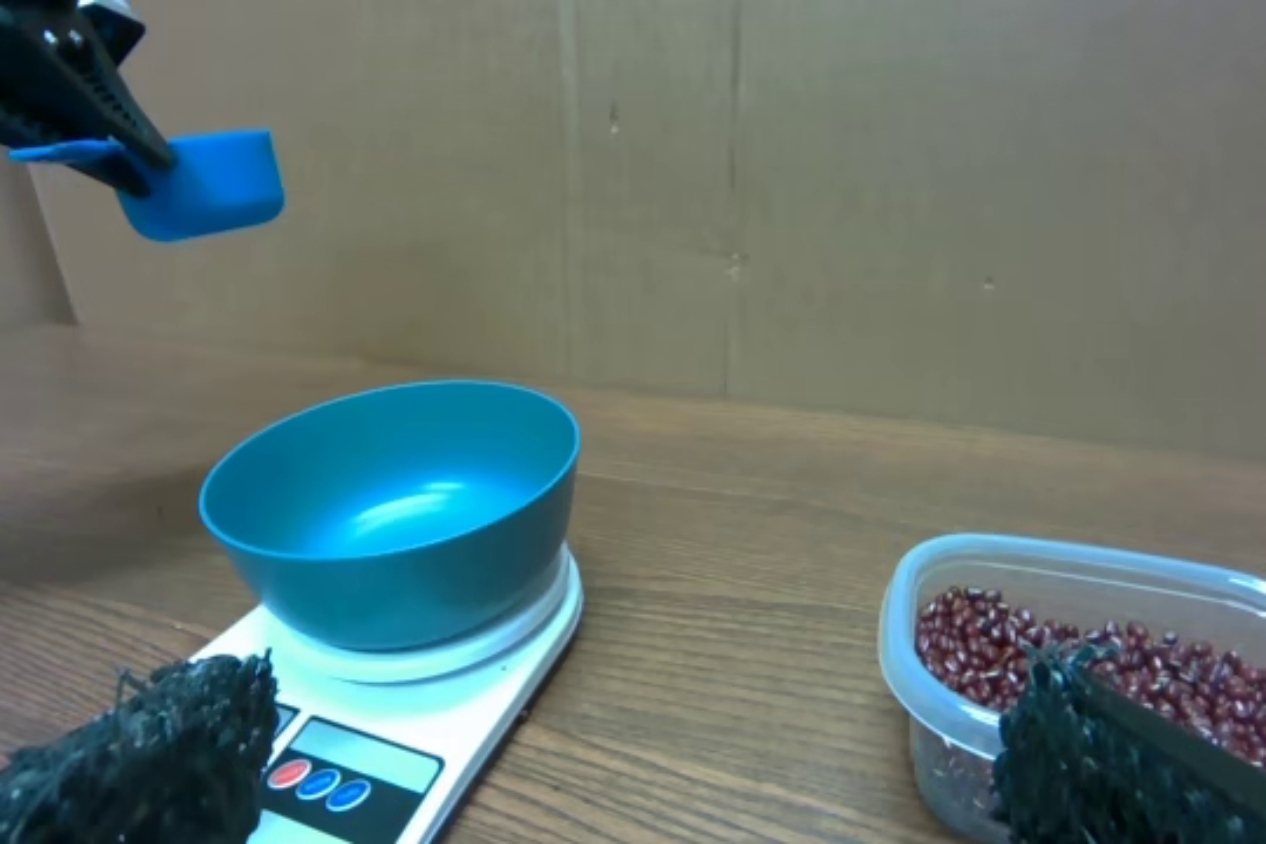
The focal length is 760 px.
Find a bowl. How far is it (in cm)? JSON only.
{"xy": [383, 512], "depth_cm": 41.7}
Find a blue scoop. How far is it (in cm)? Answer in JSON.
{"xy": [216, 195], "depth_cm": 37.9}
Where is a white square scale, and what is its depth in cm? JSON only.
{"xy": [392, 725], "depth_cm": 30.8}
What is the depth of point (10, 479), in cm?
56.0
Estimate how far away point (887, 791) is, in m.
0.298
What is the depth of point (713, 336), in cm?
64.5
